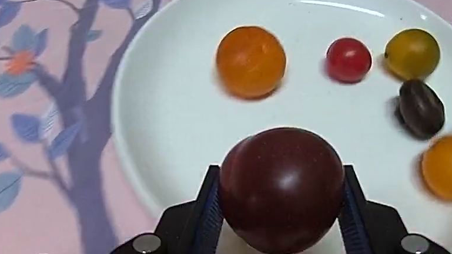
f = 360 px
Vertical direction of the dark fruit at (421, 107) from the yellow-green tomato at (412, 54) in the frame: down
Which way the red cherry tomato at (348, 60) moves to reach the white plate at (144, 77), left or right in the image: left.
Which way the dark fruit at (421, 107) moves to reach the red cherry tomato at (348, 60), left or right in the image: left.
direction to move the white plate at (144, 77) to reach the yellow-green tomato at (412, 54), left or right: right
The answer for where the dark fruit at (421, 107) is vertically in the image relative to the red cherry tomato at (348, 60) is down.
